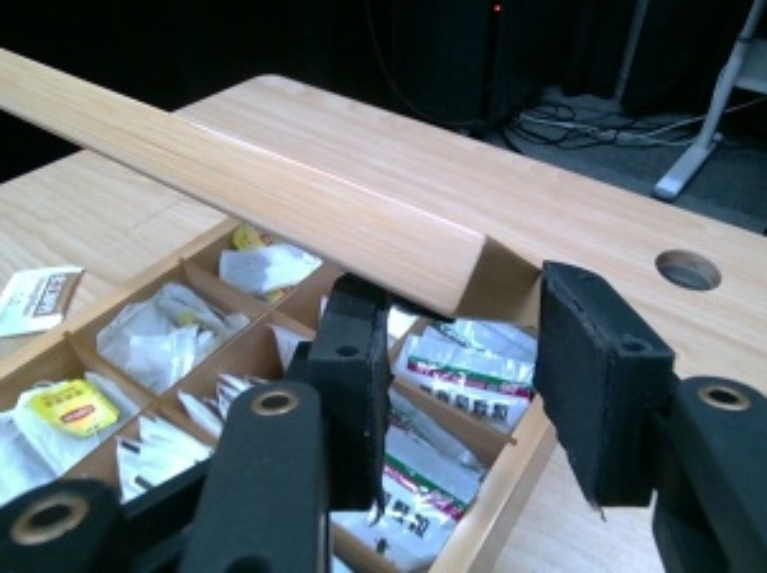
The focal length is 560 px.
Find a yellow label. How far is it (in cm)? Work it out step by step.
Pixel: (70, 403)
Edge pixels: (56, 426), (94, 388)
Size in pixels = √((94 − 56)² + (426 − 388)²) = 54 px
Physical size ≈ 2.3 cm
Depth = focal length × physical size ÷ size in pixels = 560 × 2.3 ÷ 54 = 23.9 cm
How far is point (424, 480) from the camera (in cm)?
21.4
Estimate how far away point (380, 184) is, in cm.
51.6
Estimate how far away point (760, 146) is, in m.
2.011
